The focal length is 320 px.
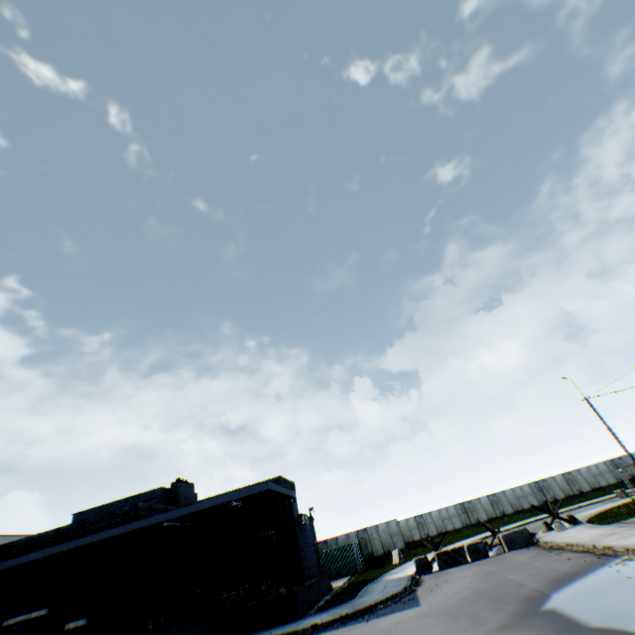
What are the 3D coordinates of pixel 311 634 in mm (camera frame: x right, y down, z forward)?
(-252, 12387, 12406)

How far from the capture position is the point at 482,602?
399 inches

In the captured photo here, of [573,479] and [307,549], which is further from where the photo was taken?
[573,479]

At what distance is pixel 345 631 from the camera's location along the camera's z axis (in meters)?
11.4

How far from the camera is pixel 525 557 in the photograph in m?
15.5

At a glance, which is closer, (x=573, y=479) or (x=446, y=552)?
(x=446, y=552)

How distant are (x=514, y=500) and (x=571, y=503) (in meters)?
9.09

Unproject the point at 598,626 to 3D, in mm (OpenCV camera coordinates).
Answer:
(5624, 6179, 6348)

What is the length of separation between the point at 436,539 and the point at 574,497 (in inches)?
818

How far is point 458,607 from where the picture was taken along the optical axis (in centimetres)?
1034

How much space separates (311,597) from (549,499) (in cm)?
4357

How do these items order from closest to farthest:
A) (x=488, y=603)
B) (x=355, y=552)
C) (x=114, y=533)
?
(x=488, y=603)
(x=114, y=533)
(x=355, y=552)

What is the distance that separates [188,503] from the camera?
74.3ft

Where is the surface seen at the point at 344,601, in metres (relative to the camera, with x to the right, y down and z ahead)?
(1.41, 14.73, 16.45)

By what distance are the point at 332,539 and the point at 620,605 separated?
36.0m

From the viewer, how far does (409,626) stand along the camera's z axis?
9.88m

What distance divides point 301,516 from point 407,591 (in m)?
9.70

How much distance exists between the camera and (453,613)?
987 cm

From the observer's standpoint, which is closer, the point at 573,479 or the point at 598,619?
the point at 598,619

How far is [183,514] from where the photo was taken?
1733cm

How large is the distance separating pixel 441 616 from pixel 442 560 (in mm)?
11320

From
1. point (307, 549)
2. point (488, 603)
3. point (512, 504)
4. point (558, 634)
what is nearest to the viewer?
point (558, 634)

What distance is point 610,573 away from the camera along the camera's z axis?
9.32 meters
